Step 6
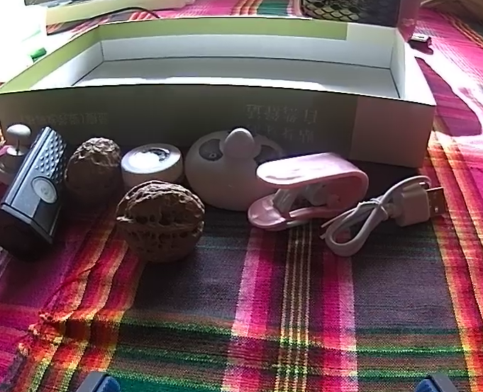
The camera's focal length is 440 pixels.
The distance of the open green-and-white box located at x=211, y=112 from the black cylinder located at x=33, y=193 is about 91 mm.
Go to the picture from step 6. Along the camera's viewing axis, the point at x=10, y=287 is 153 mm out.
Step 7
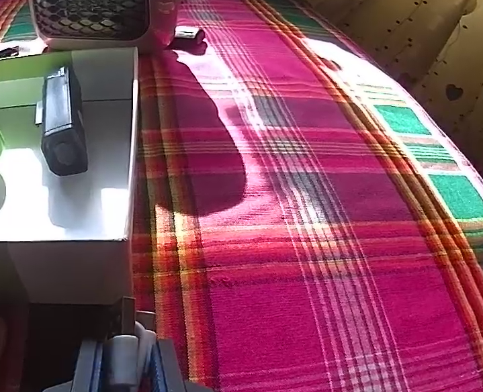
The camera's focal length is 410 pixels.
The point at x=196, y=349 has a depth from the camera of 135 mm.
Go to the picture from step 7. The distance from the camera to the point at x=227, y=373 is 130 mm.
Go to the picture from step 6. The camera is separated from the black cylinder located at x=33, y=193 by 165 mm.
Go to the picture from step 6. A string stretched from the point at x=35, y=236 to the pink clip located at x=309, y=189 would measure 109 mm.
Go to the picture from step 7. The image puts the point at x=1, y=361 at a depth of 116 mm.
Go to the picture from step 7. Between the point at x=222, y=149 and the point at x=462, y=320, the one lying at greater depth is the point at x=222, y=149.
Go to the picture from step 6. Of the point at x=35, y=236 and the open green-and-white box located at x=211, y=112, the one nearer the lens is the point at x=35, y=236.
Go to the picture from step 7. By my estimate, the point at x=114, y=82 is 232 mm from the camera.
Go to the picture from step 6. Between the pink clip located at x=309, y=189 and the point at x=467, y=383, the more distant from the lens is the pink clip located at x=309, y=189.
